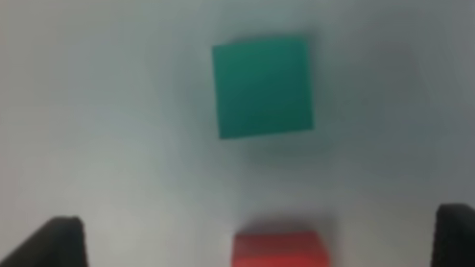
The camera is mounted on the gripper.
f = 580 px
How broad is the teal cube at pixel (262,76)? That'd be about 37 mm.
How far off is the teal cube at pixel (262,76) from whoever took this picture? Roughly 230 mm from the viewpoint.
